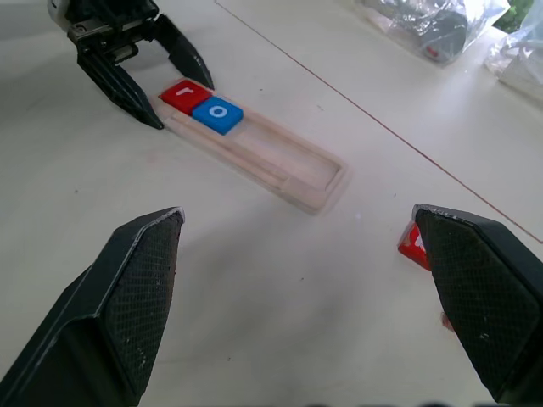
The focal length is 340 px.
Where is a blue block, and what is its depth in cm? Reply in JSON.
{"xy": [219, 114], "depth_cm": 26.5}
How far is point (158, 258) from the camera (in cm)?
8.0
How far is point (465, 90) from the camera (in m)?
0.373
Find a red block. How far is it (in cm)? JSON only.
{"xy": [185, 97], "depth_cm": 27.1}
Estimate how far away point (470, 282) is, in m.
0.075
